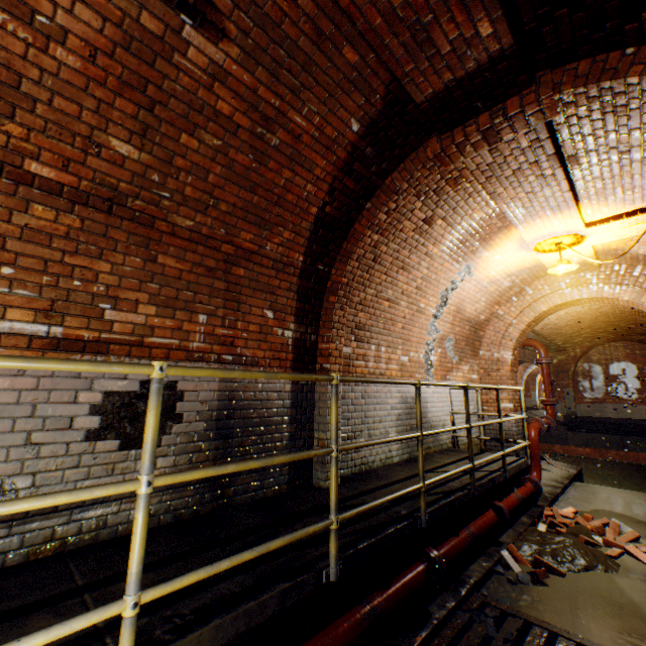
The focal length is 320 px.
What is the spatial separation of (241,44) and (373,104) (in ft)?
4.16

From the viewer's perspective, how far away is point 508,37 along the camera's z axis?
2436 mm

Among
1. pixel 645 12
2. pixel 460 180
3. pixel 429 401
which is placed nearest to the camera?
pixel 645 12

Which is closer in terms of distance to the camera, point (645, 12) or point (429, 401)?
point (645, 12)

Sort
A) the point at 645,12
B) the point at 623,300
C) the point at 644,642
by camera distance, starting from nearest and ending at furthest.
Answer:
the point at 645,12
the point at 644,642
the point at 623,300

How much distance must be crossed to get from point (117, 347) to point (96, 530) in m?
1.36

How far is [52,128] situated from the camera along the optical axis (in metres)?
2.21

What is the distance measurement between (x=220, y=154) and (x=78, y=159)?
1.06 metres

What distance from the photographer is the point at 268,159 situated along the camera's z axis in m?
3.12

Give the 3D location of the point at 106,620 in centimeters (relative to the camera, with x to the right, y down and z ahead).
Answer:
(-107, 147, 160)

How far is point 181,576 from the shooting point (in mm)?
1494

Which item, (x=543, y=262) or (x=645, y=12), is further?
(x=543, y=262)

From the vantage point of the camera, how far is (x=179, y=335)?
2988 mm

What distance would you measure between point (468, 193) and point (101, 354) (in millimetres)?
4685

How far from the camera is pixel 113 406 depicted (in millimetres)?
2531

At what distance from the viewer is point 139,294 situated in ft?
9.08

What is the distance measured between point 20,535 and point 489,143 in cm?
503

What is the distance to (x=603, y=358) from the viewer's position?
18125mm

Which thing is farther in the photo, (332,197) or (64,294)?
(332,197)

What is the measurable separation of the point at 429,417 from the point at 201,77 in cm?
606

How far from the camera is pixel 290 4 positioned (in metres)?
2.29

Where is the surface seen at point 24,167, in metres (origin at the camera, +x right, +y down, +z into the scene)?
(-2.02, -1.06, 2.19)

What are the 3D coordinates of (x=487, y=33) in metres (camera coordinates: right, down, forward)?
(1.22, -2.16, 2.41)
